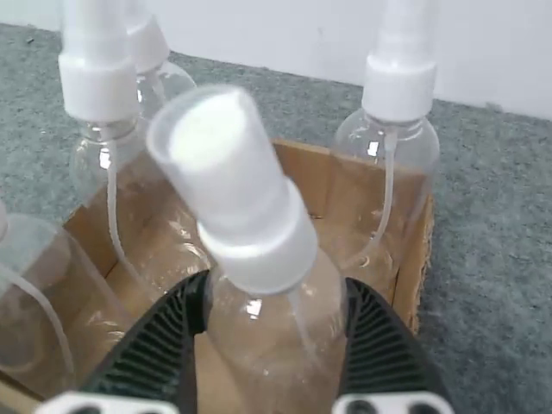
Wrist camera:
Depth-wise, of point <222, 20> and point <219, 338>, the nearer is point <219, 338>.
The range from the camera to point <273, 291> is 9.3 centimeters.
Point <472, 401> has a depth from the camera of 17.6 centimeters.
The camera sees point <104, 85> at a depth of 12.3 centimeters.
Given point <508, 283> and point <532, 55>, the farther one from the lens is point <532, 55>.
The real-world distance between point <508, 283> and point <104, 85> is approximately 21.9 centimeters.
